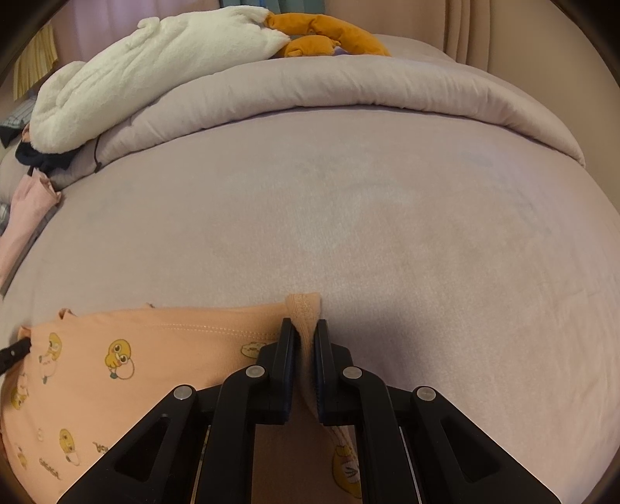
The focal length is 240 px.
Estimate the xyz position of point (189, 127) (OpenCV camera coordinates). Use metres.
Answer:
(-0.178, -0.206, 0.279)

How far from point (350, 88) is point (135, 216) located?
298 millimetres

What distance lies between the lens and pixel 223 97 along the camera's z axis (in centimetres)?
25.3

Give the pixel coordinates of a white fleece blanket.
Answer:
[154,54]

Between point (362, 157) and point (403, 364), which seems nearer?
point (403, 364)

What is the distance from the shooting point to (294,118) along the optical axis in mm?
270

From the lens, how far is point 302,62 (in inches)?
9.70

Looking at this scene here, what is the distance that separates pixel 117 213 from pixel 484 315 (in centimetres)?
33.5

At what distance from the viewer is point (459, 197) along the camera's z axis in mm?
165

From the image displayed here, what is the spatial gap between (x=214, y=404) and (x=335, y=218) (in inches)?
5.15

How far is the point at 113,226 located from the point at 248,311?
0.19 metres

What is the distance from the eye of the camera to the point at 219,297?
0.428 ft

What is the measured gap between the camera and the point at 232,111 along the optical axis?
0.882 ft

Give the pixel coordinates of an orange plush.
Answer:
(321, 30)

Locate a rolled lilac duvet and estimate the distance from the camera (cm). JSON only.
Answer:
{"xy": [348, 89], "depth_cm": 25.1}

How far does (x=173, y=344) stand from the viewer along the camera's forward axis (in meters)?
0.11

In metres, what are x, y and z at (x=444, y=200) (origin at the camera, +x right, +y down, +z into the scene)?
(0.107, -0.053, 0.163)

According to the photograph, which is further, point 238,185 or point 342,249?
point 238,185

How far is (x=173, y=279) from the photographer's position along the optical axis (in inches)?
5.52

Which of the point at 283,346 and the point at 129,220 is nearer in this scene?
the point at 283,346
